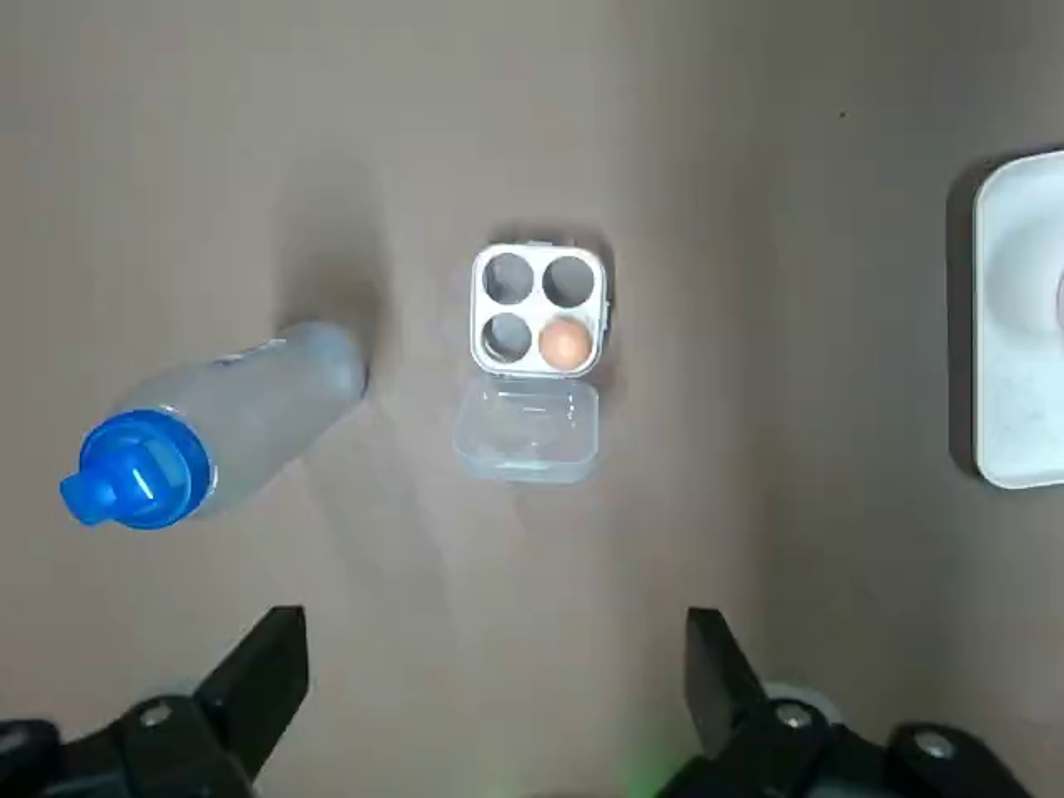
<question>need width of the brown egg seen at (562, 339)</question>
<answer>~4.0 centimetres</answer>
